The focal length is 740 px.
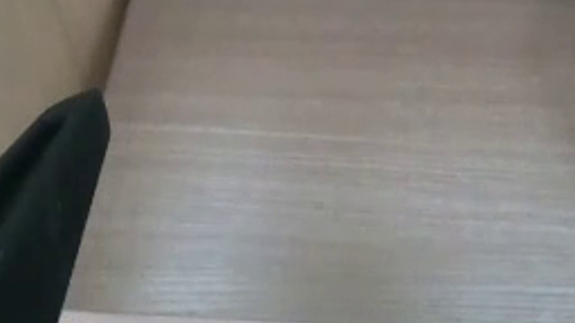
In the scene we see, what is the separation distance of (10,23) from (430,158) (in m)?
0.263

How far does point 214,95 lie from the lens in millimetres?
512

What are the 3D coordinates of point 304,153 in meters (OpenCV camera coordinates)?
(0.011, -0.004, 0.485)

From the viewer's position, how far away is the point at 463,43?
20.86 inches

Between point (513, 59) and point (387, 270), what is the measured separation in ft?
0.618

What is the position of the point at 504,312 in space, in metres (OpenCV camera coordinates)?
(0.123, 0.087, 0.423)

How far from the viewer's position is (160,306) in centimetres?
43.5

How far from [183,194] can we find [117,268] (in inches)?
2.35

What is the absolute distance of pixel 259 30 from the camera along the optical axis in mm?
541

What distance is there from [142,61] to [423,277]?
0.245 metres

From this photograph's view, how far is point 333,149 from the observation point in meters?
0.486

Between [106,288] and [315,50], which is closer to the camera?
[106,288]

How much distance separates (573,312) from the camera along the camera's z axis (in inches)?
16.62

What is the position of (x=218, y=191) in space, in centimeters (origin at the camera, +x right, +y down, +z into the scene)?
(-4.3, 1.9, 47.3)

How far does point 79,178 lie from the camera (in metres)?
0.121

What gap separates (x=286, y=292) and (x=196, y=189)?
3.51 inches

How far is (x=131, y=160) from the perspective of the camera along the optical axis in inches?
19.16

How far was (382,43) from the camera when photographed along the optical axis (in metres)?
0.531

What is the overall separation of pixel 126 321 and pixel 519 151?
0.266 meters
